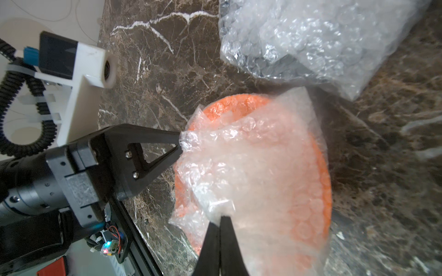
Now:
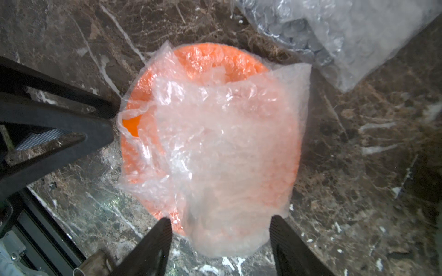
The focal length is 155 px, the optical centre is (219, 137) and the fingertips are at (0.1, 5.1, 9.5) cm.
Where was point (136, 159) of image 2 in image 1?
[183, 196]
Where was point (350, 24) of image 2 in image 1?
[326, 45]
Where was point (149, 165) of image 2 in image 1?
[189, 201]
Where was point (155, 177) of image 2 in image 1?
[191, 211]
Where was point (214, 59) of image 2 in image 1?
[231, 107]
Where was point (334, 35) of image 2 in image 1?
[316, 58]
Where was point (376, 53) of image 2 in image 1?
[365, 56]
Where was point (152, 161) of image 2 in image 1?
[190, 196]
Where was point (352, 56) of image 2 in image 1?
[340, 68]
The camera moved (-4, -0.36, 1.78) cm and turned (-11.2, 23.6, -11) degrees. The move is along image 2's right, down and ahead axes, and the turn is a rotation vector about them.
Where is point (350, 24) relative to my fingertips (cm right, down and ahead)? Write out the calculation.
In image 1: (326, 45)
Lens distortion: small
Corrected for the turn = (326, 45) rotated by (11.2, -23.6, 11) degrees = (272, 38)
Parallax in x = 272 − 350 = -78 px
Pixels from centre = 272 − 219 = 53 px
Depth = (focal length × move right − pixels from centre × move ahead) / parallax = (155 × (-4) − 53 × 1.78) / (-78) = (-620 − 94.34) / (-78) = -714.34 / (-78) = 9.2 cm
Right of the camera ≈ 7.7 cm
Down from the camera ≈ -6.2 cm
Offset = (right, down, depth) − fingertips = (7.7, -6.2, 9.2) − (0.1, 5.1, 9.5) = (7.6, -11.3, -0.3) cm
Between the fingers? no
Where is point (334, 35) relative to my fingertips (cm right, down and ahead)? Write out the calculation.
In image 1: (316, 58)
Lens distortion: small
Corrected for the turn = (316, 58) rotated by (11.2, -23.6, 11) degrees = (262, 47)
Parallax in x = 262 − 334 = -72 px
Pixels from centre = 262 − 219 = 43 px
Depth = (focal length × move right − pixels from centre × move ahead) / parallax = (155 × (-4) − 43 × 1.78) / (-72) = (-620 − 76.54) / (-72) = -696.54 / (-72) = 9.7 cm
Right of the camera ≈ 7.2 cm
Down from the camera ≈ -6.0 cm
Offset = (right, down, depth) − fingertips = (7.2, -6.0, 9.7) − (0.1, 5.1, 9.5) = (7.1, -11.1, 0.2) cm
Between the fingers? no
